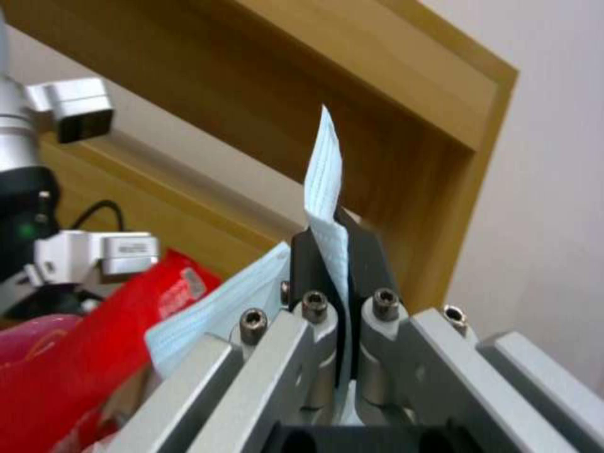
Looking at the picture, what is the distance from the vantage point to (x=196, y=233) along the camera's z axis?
40.5 cm

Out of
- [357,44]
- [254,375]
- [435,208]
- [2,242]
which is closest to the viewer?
[254,375]

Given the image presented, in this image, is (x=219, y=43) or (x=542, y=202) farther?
(x=542, y=202)

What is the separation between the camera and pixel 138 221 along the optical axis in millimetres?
391

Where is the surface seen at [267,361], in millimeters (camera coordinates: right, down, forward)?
(-8, 24, 71)

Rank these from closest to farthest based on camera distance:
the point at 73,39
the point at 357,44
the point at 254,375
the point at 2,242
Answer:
the point at 254,375 < the point at 2,242 < the point at 357,44 < the point at 73,39

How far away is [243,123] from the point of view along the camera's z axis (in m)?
0.719

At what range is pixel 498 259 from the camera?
1.204 meters

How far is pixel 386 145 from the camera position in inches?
29.34

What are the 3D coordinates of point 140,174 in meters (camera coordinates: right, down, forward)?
(-0.206, -0.049, 0.384)

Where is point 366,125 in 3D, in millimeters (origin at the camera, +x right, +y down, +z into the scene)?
(153, -182, 739)

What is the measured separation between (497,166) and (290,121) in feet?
2.871

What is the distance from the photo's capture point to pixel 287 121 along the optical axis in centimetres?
72.6

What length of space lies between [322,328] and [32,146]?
0.221m

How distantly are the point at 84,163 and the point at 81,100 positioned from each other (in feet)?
0.592

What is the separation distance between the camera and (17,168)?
184 millimetres

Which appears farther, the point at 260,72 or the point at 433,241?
the point at 260,72

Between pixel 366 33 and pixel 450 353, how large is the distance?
378mm

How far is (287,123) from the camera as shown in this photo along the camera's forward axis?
0.728 meters

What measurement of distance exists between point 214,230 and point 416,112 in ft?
0.965

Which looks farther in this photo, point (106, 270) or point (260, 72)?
point (260, 72)

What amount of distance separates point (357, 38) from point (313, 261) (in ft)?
1.087

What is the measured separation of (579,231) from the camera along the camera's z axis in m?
1.235
